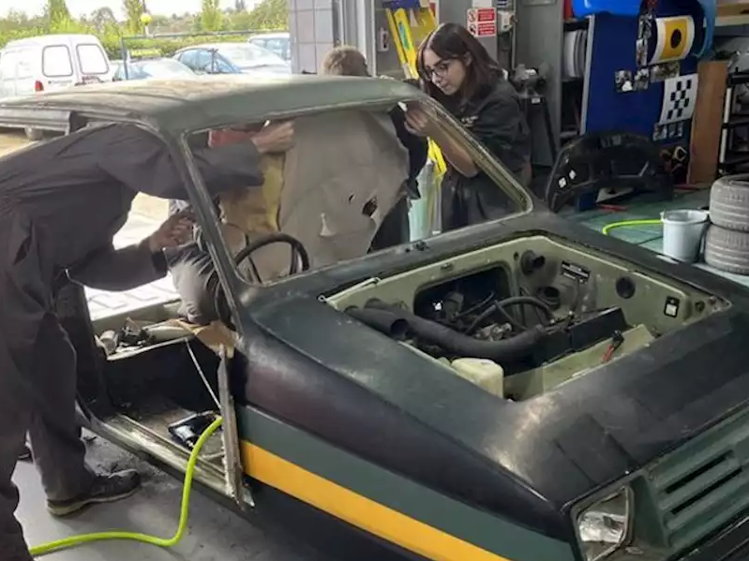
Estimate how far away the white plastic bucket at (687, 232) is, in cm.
562.5
